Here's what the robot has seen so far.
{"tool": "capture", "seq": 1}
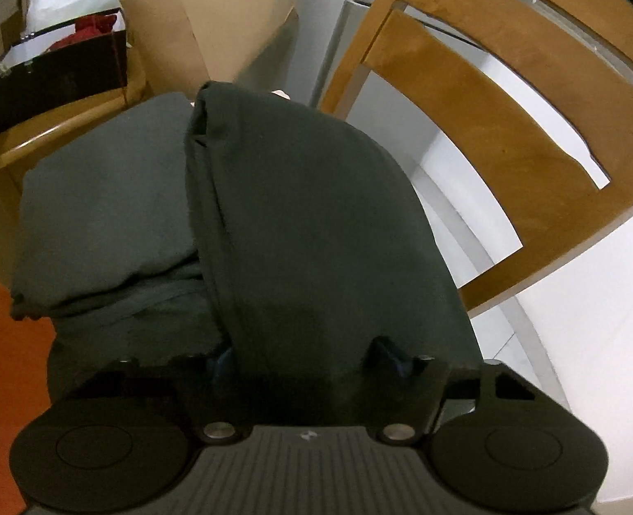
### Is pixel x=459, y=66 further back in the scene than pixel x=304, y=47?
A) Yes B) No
B

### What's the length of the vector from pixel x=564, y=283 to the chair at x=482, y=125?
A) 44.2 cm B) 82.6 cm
B

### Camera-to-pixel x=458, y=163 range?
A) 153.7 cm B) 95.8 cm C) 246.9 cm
B

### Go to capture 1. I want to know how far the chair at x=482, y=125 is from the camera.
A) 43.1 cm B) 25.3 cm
B

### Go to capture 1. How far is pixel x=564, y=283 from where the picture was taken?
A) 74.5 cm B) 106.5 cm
A

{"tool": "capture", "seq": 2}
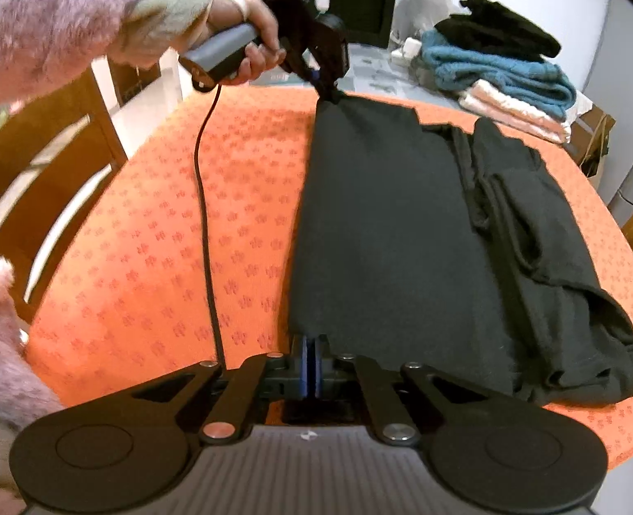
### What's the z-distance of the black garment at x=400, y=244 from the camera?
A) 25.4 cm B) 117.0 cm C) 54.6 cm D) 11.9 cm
A

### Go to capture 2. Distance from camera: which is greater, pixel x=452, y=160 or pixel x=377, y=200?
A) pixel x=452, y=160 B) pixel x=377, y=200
A

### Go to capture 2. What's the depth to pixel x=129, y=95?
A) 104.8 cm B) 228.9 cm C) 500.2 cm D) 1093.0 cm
B

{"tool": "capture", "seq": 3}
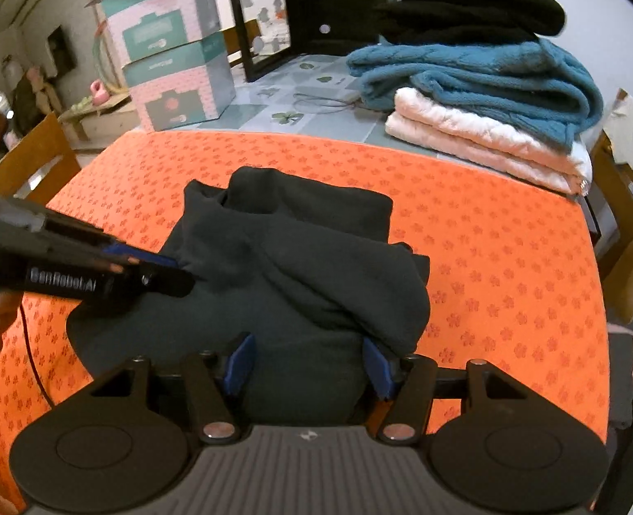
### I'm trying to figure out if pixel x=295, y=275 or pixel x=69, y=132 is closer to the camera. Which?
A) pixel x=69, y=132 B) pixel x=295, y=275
B

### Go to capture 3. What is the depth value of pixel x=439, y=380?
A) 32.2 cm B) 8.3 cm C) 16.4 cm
B

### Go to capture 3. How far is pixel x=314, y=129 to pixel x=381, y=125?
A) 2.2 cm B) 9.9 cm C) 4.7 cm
B

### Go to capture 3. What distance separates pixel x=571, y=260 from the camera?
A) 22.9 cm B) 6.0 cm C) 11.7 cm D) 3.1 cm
A

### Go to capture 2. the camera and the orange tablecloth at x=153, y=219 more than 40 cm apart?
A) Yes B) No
B

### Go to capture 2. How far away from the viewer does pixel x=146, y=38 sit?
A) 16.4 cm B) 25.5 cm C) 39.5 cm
A

